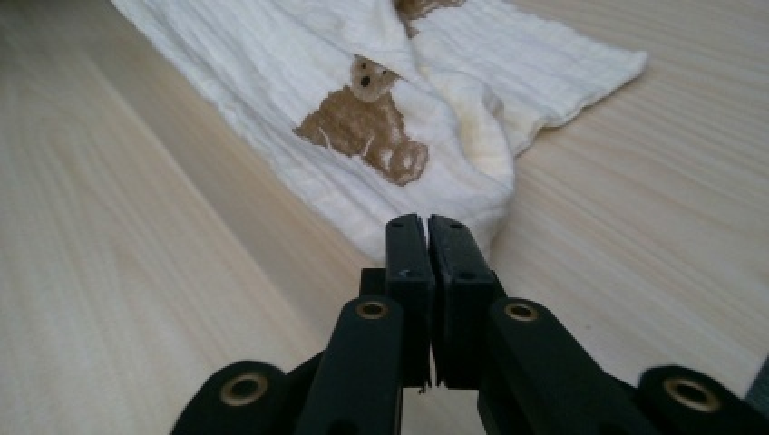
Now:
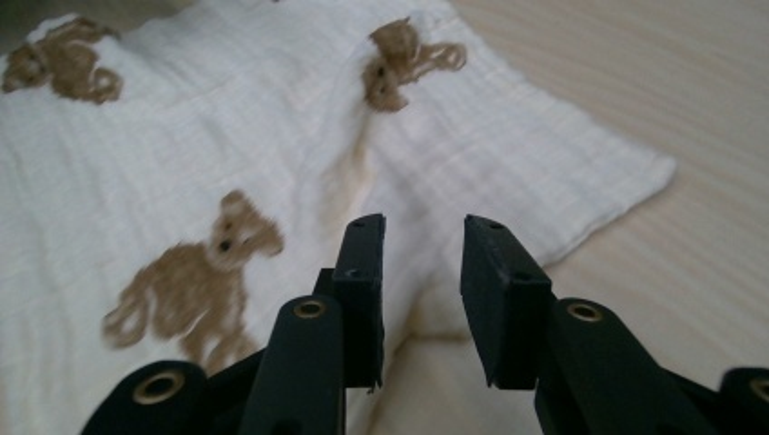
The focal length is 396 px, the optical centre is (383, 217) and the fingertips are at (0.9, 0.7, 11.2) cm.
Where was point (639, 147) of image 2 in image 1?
[617, 48]
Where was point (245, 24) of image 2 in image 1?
out of view
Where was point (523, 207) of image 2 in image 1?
[523, 96]
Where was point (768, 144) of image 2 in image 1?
[725, 39]
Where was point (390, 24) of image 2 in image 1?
out of view
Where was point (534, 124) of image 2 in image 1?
[527, 39]
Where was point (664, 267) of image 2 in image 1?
[644, 130]
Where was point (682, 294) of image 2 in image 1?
[660, 147]
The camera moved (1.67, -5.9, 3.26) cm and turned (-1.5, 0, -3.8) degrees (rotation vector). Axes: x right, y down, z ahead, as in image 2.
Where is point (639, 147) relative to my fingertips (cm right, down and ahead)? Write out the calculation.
Same point in image 1: (617, 48)
Lens distortion: small
Without the rotation = (617, 48) rotated by (1.5, 0, 3.8) degrees = (631, 52)
Parallax in y = 52 − 147 = -95 px
Pixels from centre = 52 − 217 = -165 px
Depth = (focal length × move down − pixels from centre × move ahead) / parallax = (396 × (-5.9) − (-165) × 3.26) / (-95) = (-2336.4 − (-537.9)) / (-95) = -1798.5 / (-95) = 18.9 cm
Right of the camera = (x − centre x) × depth / focal length = (639 − 383) × 18.9 / 396 = 12.2 cm
Down from the camera = (y − centre y) × depth / focal length = (147 − 217) × 18.9 / 396 = -3.3 cm
From the fingertips = (right, down, depth) − fingertips = (12.2, -3.3, 18.9) − (0.9, 0.7, 11.2) = (11.3, -4.0, 7.7) cm
Would the fingertips close on that exact spot? no
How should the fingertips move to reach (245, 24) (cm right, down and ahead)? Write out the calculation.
Same point in image 1: out of view, so can't triangulate
Depth ≈ 25.0 cm
Right of the camera = (x − centre x) × depth / focal length = (245 − 383) × 25.0 / 396 = -8.7 cm
Down from the camera = (y − centre y) × depth / focal length = (24 − 217) × 25.0 / 396 = -12.2 cm
From the fingertips = (right, down, depth) − fingertips = (-8.7, -12.2, 25.0) − (0.9, 0.7, 11.2) = (-9.6, -12.9, 13.8) cm
Would the fingertips close on that exact spot? no
